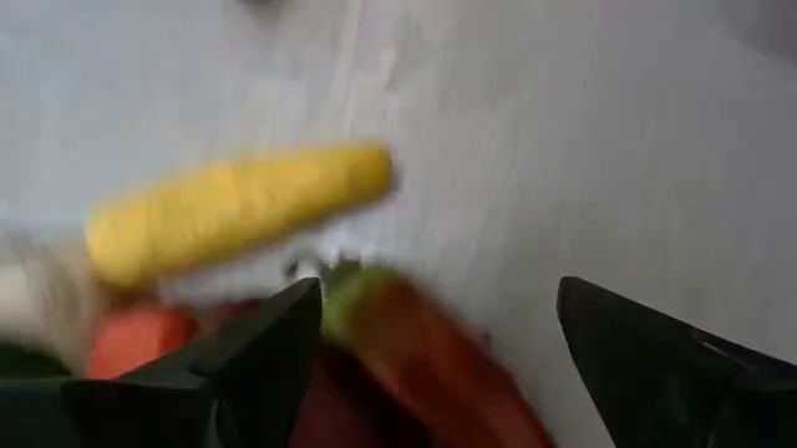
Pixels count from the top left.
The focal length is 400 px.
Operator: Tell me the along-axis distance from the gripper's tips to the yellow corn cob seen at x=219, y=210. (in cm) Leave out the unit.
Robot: 4.5
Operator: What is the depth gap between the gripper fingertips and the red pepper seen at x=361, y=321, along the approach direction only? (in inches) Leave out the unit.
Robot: 0.9
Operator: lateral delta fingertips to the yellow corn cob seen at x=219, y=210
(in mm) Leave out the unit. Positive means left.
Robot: +78
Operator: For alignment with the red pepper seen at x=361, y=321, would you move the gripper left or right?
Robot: left
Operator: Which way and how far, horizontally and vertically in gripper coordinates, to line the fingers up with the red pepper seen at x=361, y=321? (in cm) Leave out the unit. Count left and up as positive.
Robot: +2.4, -2.2
